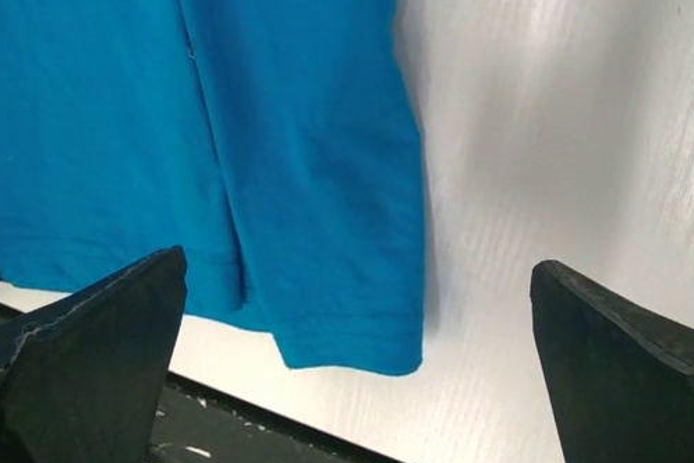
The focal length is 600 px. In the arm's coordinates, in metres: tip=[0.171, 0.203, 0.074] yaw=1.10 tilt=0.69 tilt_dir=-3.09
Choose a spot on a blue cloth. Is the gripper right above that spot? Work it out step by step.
Blue cloth: pixel (152, 3)
Spot straight below the gripper: (429, 202)
Offset right in the picture ≈ -0.102 m
Offset up in the picture ≈ 0.065 m
Picture right, in the arm's axes = (cos(yaw), sin(yaw)) = (cos(1.10), sin(1.10)) = (0.454, 0.891)
Picture up, in the arm's axes = (-sin(yaw), cos(yaw)) = (-0.891, 0.454)
Move = offset right * picture right + offset up * picture up = -0.102 * (0.454, 0.891) + 0.065 * (-0.891, 0.454) = (-0.104, -0.061) m
New position = tip + move = (0.171, 0.203) + (-0.104, -0.061) = (0.067, 0.142) m
Distance to move = sqrt((-0.104)^2 + (-0.061)^2) = 0.121 m
Lined up (within 0.02 m)? 0.121 >= 0.02, so no
